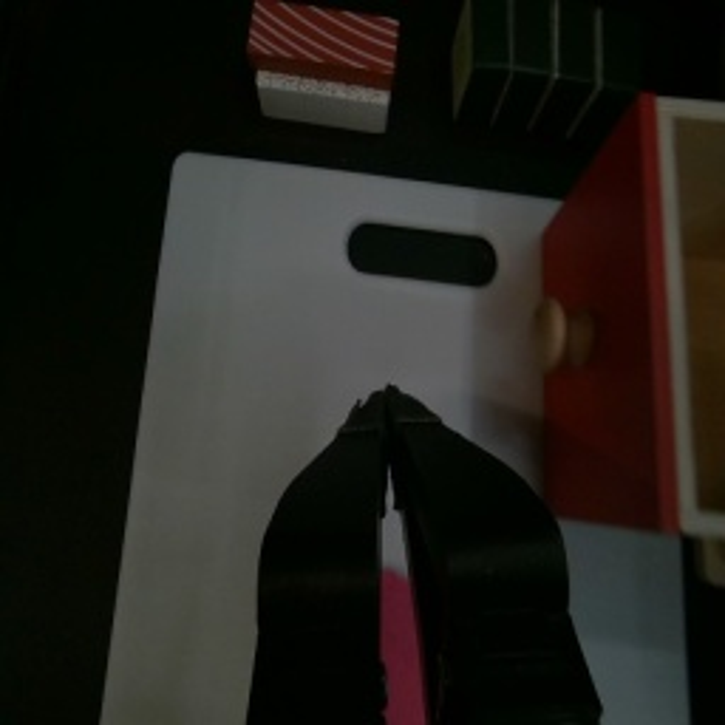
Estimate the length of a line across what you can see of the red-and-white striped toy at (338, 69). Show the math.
True size ≈ 6.7 cm
Edges: (251, 56), (391, 77)
Apparent size = √((391 − 251)² + (77 − 56)²) = 142 px
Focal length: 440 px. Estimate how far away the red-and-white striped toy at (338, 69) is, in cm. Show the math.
Depth = focal length × true size ÷ apparent size = 440 × 6.7 ÷ 142 = 20.8 cm
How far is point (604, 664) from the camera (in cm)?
19.3
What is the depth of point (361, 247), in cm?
21.8
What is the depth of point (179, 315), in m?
0.211
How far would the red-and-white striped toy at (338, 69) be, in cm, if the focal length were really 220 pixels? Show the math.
Depth = focal length × true size ÷ apparent size = 220 × 6.7 ÷ 142 = 10.4 cm
